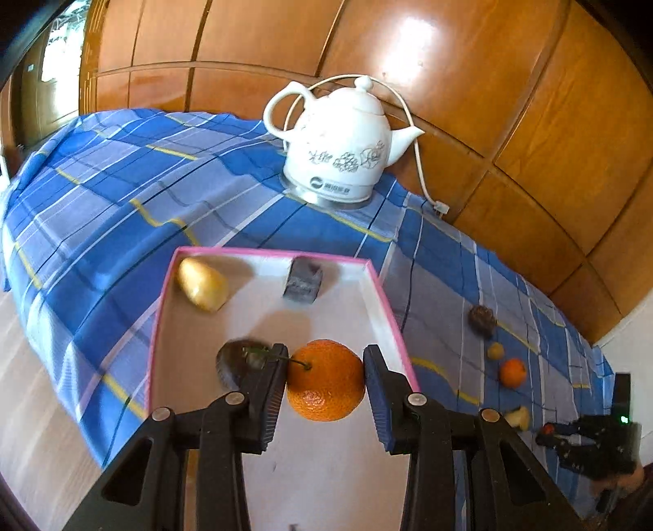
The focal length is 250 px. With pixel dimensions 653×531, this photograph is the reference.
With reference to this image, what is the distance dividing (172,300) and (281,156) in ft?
1.127

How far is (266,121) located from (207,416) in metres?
0.384

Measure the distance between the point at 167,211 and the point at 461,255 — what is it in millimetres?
470

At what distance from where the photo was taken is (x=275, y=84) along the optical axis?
0.428 meters

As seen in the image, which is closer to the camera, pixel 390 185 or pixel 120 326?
pixel 120 326

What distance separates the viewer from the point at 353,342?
22.1 cm

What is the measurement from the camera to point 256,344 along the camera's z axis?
16.8cm

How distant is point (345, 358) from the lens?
0.363 ft

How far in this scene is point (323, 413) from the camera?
0.334 feet

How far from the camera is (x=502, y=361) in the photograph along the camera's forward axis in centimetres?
27.5

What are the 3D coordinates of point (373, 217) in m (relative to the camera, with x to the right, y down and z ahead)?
(0.075, -0.105, 0.374)

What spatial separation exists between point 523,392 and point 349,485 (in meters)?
0.295

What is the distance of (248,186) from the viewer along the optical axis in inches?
12.83

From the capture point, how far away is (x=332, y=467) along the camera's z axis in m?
0.145

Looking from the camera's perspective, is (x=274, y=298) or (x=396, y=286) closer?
(x=274, y=298)

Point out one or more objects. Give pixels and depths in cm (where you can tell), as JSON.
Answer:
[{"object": "wood-panelled wall", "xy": [469, 61]}, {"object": "white electric kettle", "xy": [339, 147], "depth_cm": 29.0}, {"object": "yellow fruit", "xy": [202, 284], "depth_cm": 18.1}, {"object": "dark round fruit", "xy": [233, 362], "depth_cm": 15.3}]

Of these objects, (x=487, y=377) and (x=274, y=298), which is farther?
(x=487, y=377)

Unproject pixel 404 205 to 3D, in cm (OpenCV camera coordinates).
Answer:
(15.1, -15.1, 44.5)
